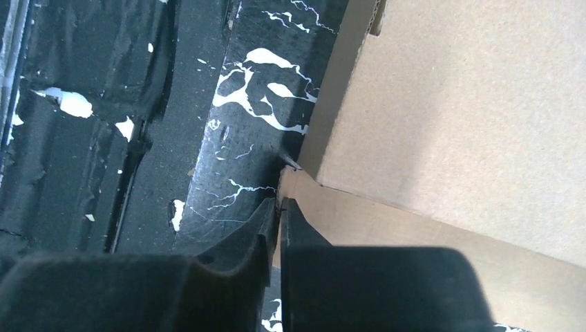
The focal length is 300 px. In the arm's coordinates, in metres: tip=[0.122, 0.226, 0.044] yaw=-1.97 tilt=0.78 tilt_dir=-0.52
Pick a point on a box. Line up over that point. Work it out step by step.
Box: at (446, 136)
Spot straight below the gripper: (273, 192)
Offset right in the picture ≈ 0.064 m
Offset up in the picture ≈ 0.034 m
Picture right, in the arm's axes = (cos(yaw), sin(yaw)) = (cos(-1.97), sin(-1.97)) = (-0.389, -0.921)
Picture up, in the arm's axes = (-sin(yaw), cos(yaw)) = (0.921, -0.389)
Move = offset right · picture right + offset up · picture up = 0.064 · (-0.389, -0.921) + 0.034 · (0.921, -0.389) = (0.006, -0.072) m
New position = tip + move = (0.122, 0.226) + (0.006, -0.072) = (0.128, 0.154) m
Length of the move = √(0.006² + (-0.072)²) = 0.072 m
Lined up already (within 0.02 m)? 0.072 ≥ 0.02, so no
